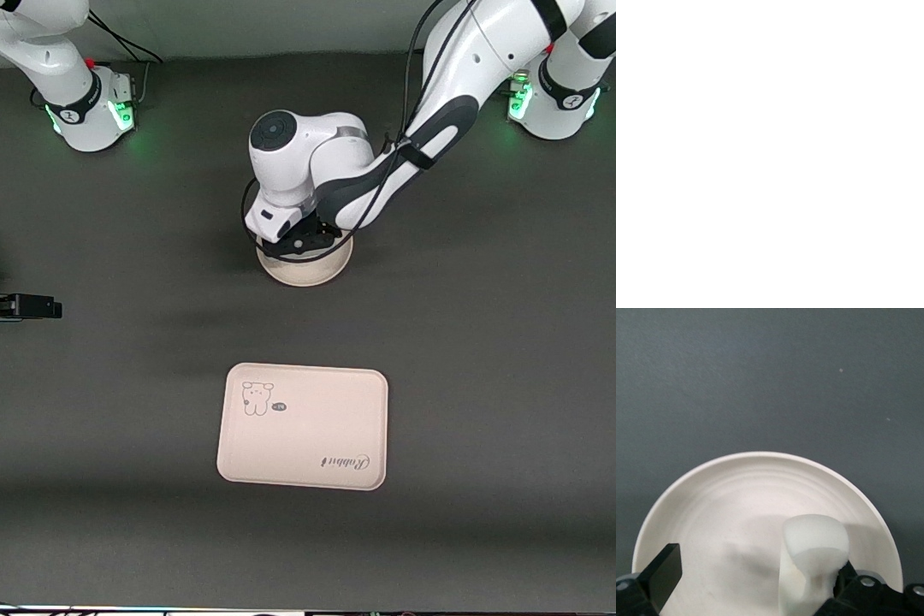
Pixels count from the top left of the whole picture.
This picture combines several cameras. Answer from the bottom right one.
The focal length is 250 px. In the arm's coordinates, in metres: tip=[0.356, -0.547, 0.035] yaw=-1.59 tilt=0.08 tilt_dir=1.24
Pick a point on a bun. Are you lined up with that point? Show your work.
Bun: at (814, 546)
Going straight down, the gripper lands at: (760, 538)
Gap right in the picture: about 0.036 m
Gap up in the picture: about 0.022 m (as if seen from straight overhead; perspective puts the point's pixel below the landing spot)
Picture right, in the arm's axes = (cos(yaw), sin(yaw)) = (cos(-1.59), sin(-1.59)) = (-0.019, -1.000)
Picture up, in the arm's axes = (-sin(yaw), cos(yaw)) = (1.000, -0.019)
Move = gap right * picture right + gap up * picture up = 0.036 * (-0.019, -1.000) + 0.022 * (1.000, -0.019) = (0.021, -0.036) m
Goal = tip + move = (0.356, -0.547) + (0.021, -0.036) = (0.377, -0.583) m
Length of the move = sqrt(0.021^2 + (-0.036)^2) = 0.042 m
Lined up (within 0.02 m)? 0.042 >= 0.02, so no
